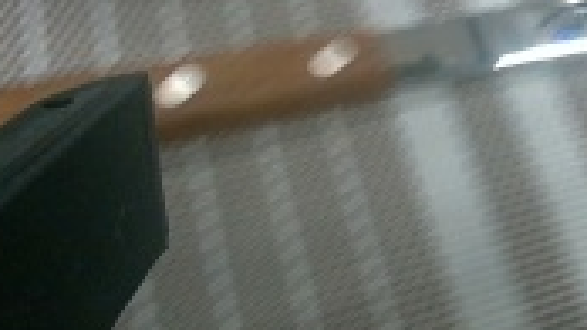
Operator: Report the depth value at the surface at column 170, row 11. Use inches. Round it.
Robot: 6 inches
Operator: Find the depth of the surface at column 21, row 183. Use inches. Round it.
Robot: 3 inches
Operator: The surface at column 379, row 213 is how far from the camera (inches)? Round it.
Robot: 5 inches
